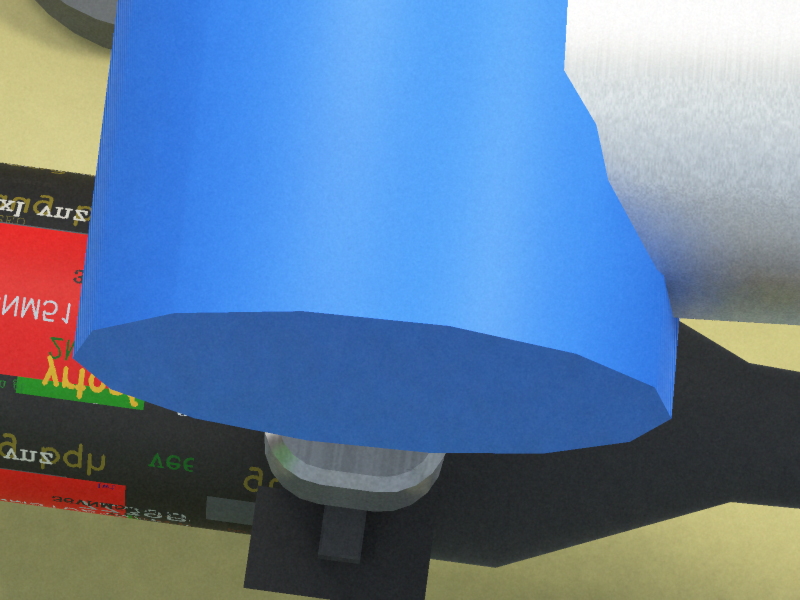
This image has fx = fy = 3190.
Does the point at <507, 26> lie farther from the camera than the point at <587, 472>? no
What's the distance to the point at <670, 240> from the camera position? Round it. Around 0.48 meters.
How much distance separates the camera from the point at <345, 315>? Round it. Roughly 0.45 meters.
